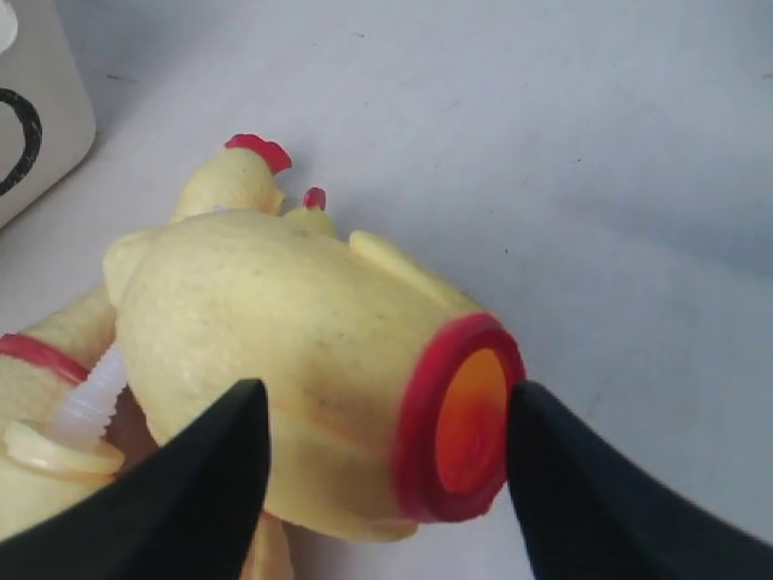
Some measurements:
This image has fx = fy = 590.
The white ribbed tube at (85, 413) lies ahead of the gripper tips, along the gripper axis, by 3 inches.
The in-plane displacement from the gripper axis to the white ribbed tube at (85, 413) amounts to 4 inches to the left and 2 inches down.
